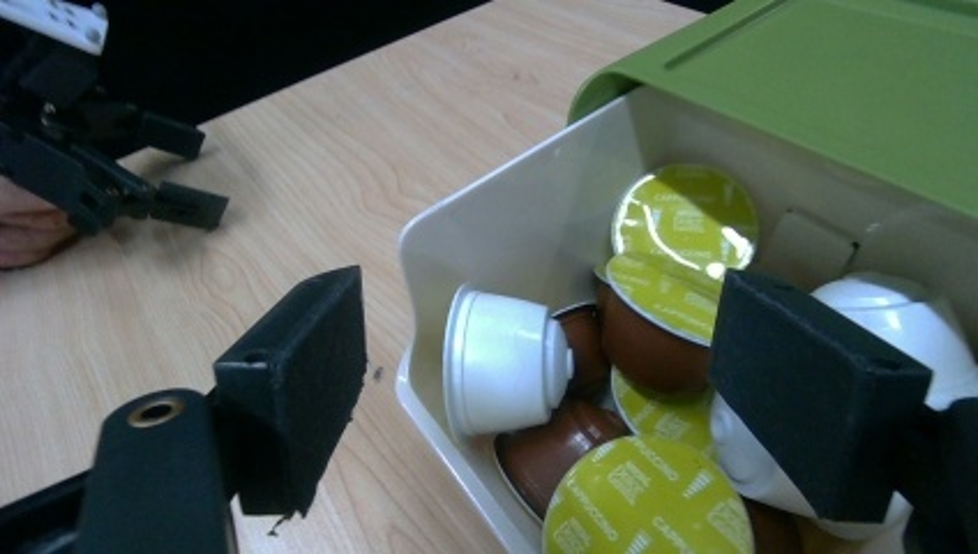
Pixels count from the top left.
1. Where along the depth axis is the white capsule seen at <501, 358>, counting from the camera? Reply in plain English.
Looks like 15.4 centimeters.
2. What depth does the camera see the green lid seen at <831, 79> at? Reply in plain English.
15.6 centimeters or so.
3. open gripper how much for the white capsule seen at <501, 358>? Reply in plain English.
Close to 4.2 centimeters.
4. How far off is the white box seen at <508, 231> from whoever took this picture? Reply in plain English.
17.2 centimeters from the camera.
